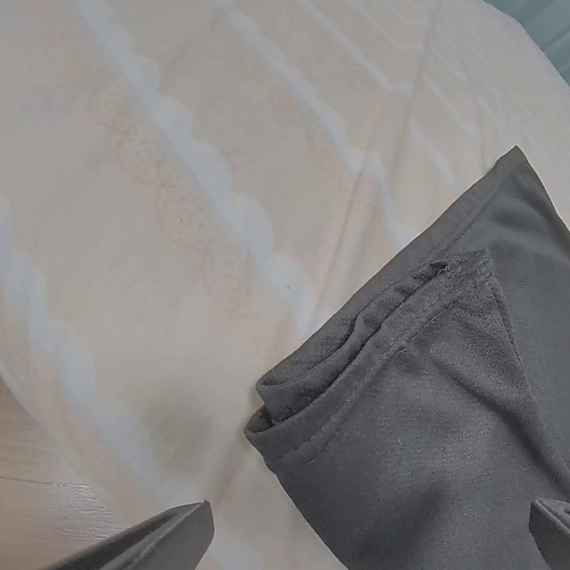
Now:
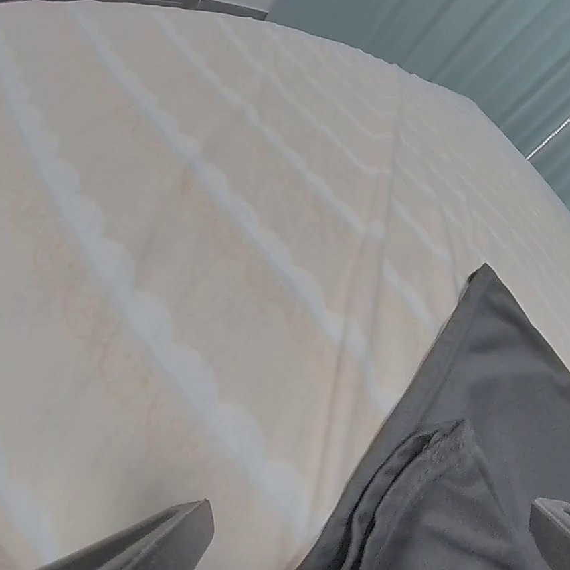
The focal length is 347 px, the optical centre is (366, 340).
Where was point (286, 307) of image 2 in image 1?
[307, 130]
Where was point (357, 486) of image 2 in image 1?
[365, 296]
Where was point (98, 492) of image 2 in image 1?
[95, 255]
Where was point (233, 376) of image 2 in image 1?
[248, 173]
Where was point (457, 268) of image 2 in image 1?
[486, 148]
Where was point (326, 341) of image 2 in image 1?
[345, 166]
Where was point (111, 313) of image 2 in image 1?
[134, 108]
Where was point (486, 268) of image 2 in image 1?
[517, 151]
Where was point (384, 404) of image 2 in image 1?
[400, 235]
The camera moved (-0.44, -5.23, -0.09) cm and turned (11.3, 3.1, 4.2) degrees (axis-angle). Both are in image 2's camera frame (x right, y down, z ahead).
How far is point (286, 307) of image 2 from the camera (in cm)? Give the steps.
Match in image 1: (307, 130)
Lens distortion: too large to triangulate
Depth by eye ~ 16.9 cm
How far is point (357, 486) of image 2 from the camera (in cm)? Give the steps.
Match in image 1: (365, 296)
Lens distortion: too large to triangulate
Depth by eye ~ 14.3 cm
